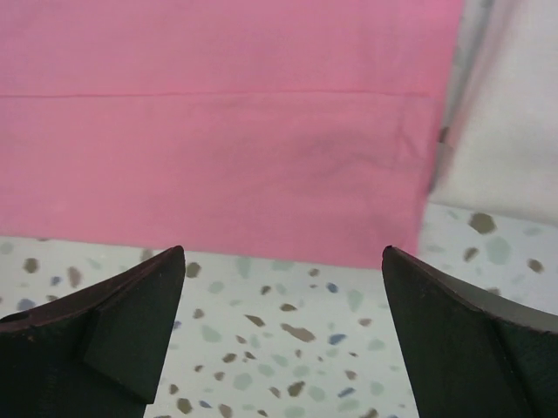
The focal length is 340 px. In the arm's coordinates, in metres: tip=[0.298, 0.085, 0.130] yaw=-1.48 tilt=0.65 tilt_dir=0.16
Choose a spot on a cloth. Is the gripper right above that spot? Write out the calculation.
Cloth: pixel (241, 126)
Going straight down, the gripper lands at: (292, 201)
Error right in the image ≈ -0.039 m
Error up in the image ≈ 0.057 m
Image right, in the arm's axes = (cos(yaw), sin(yaw)) = (cos(-1.48), sin(-1.48)) = (0.091, -0.996)
Image up, in the arm's axes = (-sin(yaw), cos(yaw)) = (0.996, 0.091)
Move = error right × image right + error up × image up = -0.039 × (0.091, -0.996) + 0.057 × (0.996, 0.091) = (0.053, 0.044) m
New position = tip + move = (0.298, 0.085) + (0.053, 0.044) = (0.351, 0.129) m
Length of the move = √(0.053² + 0.044²) = 0.069 m
Lined up (within 0.02 m)? 0.069 ≥ 0.02, so no
